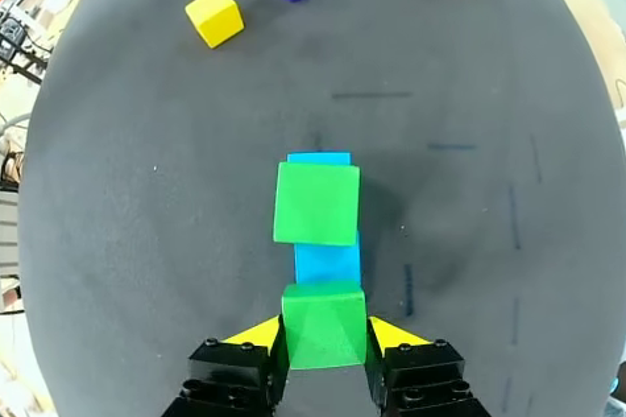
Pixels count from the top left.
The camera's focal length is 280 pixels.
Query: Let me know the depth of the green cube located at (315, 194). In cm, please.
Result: I'd say 10.1 cm.
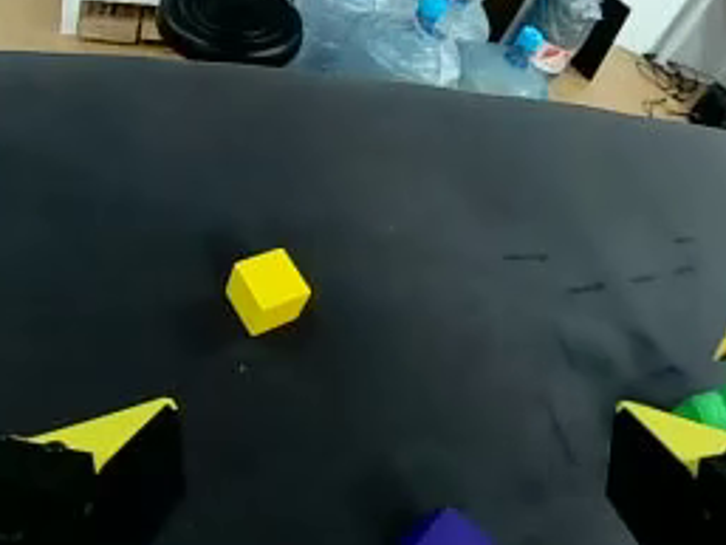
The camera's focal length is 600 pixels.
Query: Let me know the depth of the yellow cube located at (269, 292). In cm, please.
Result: I'd say 29.0 cm.
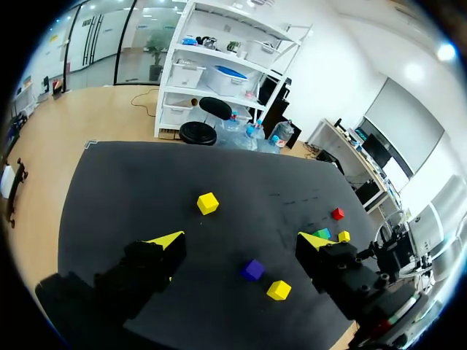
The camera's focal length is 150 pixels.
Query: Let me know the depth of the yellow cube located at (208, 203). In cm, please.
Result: I'd say 29.1 cm.
